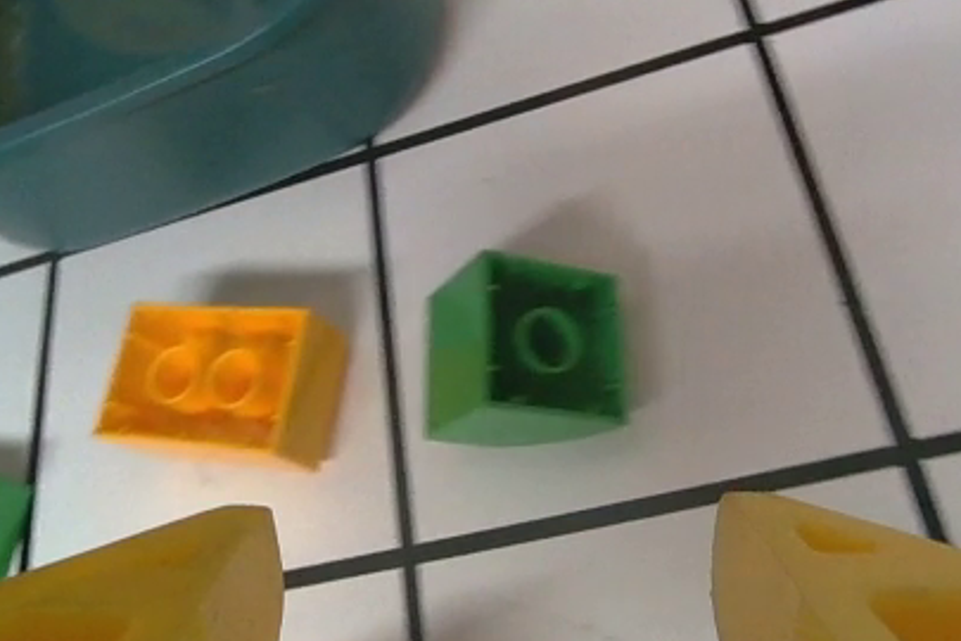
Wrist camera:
**Question:** To crop this photo so the orange lego located at x=205, y=376 is cut out but the green lego located at x=527, y=350 stays in, which side should be trimmed: right or left?
**Answer:** Left.

**Question:** Which side of the green lego located at x=527, y=350 needs a block so the orange lego located at x=205, y=376 can't slide sideways into it, left or right, from the camera's view?
**Answer:** Left.

